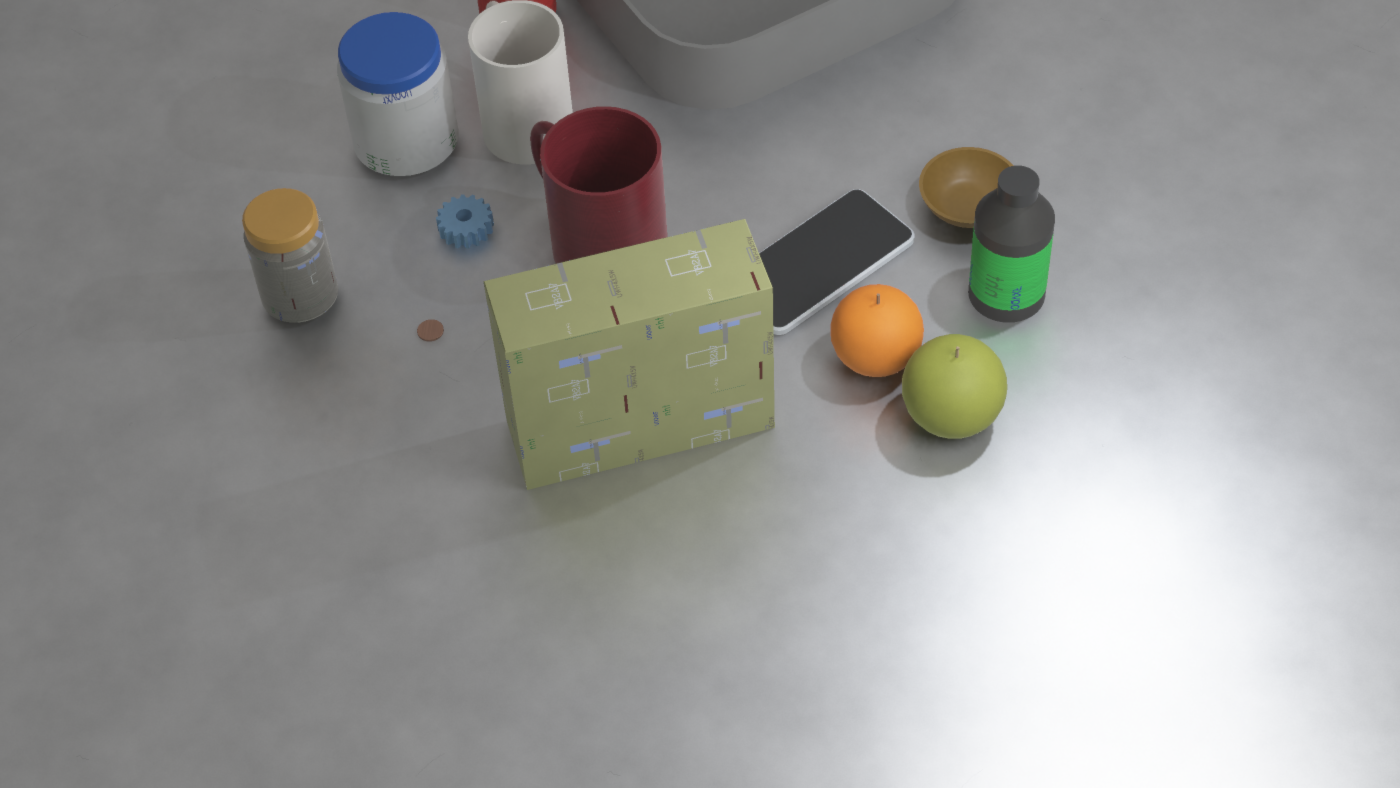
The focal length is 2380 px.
Prompt: Say the depth of the spot at <893, 47>. [cm] A rough figure will do. Spell it out.
Response: one hundred ninety-nine centimetres

Prompt: How far into the scene is the bottle near <1011, 248>, counting from the camera in cm? A rough figure will do. Spell it out.
Response: one hundred seventy-four centimetres

Prompt: So how far away from us is the phone near <830, 255> in this picture in cm? A rough figure will do. Spell it out.
Response: one hundred eighty-four centimetres

Prompt: distance from camera to the mug near <521, 85> in cm? A rough figure will do. Spell it out.
Response: one hundred eighty-five centimetres

Prompt: Say the depth of the spot at <369, 151>. [cm] A rough figure will do. Spell it out.
Response: one hundred ninety centimetres

Prompt: Compute the depth of the coin near <430, 330> in camera coordinates. [cm] A rough figure will do. Spell it out.
Response: one hundred eighty-two centimetres

